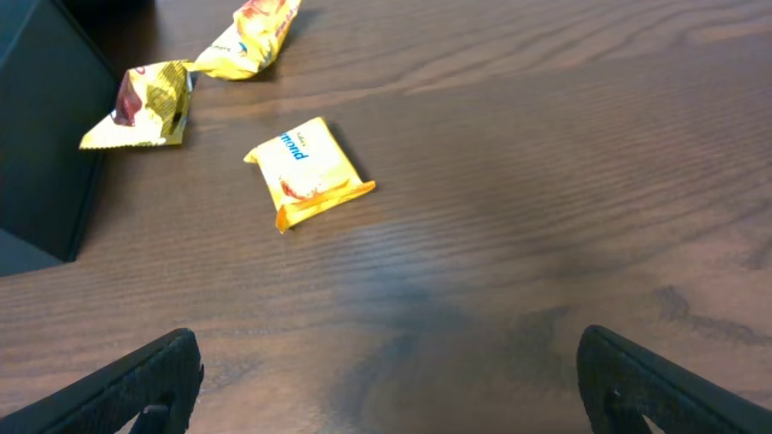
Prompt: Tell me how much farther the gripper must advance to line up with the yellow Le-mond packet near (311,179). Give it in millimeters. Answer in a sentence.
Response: Looking down the gripper's axis, the fingertips are behind the yellow Le-mond packet near (311,179) by 144 mm.

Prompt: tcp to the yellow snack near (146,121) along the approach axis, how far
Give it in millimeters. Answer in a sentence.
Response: In the gripper's forward direction, the gap from the tips to the yellow snack near (146,121) measures 190 mm.

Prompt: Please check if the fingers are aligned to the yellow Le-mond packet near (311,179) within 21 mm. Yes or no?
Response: no

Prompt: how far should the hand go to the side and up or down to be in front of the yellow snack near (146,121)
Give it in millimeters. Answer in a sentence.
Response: Centering the claw on the yellow snack near (146,121) means moving it 159 mm to the left and 21 mm up.

